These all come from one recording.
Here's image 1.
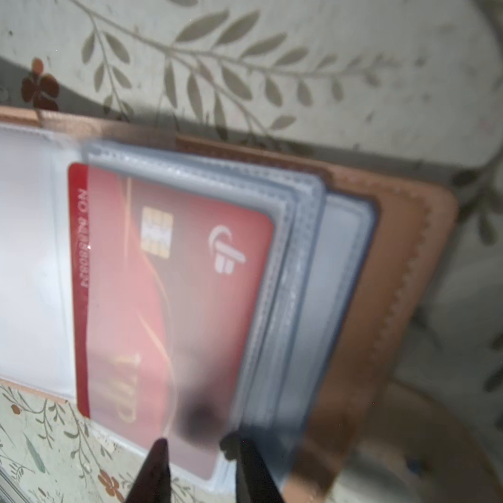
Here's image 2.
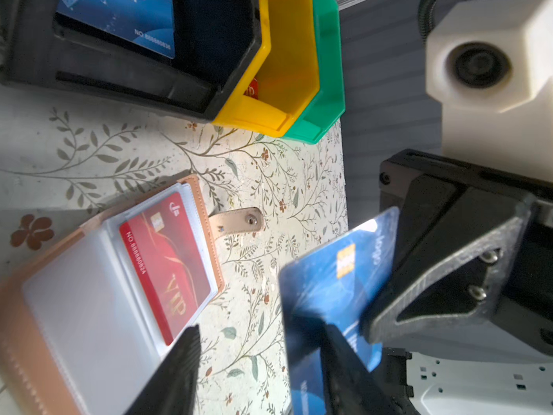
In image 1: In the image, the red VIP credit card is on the left.
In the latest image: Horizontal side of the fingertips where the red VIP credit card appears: left
